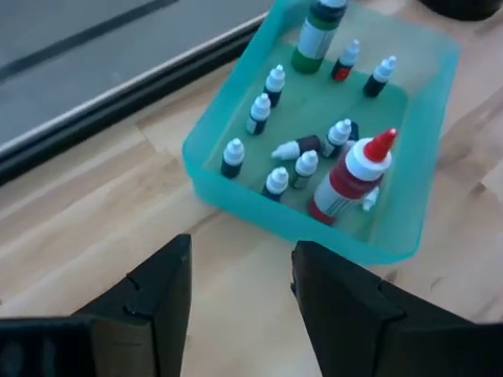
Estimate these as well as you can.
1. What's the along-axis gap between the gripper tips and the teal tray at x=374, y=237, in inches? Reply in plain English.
To be level with the teal tray at x=374, y=237, the gripper must still advance 7.0 in.
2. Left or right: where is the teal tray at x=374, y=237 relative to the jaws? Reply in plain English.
To center on the teal tray at x=374, y=237, the arm must translate right.
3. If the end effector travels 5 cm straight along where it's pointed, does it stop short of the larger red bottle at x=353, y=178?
Yes
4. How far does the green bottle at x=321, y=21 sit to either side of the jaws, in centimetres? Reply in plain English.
The arm's lateral step to align the jaws with the green bottle at x=321, y=21 is 9.3 cm right.
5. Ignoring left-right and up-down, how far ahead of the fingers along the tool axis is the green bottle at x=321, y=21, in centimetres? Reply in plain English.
Ignoring sideways offset, the green bottle at x=321, y=21 is ahead of the fingertips along the gripper's pointing direction by 27.5 cm.
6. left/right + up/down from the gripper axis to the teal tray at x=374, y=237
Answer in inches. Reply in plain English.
To line the gripper up with the teal tray at x=374, y=237 in its own frame, it should move 5.2 in right and 3.4 in down.
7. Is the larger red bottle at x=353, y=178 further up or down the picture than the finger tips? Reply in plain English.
The larger red bottle at x=353, y=178 is further up in the picture.
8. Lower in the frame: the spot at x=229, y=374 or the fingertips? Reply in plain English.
In the frame, the spot at x=229, y=374 appears lower than the fingertips.
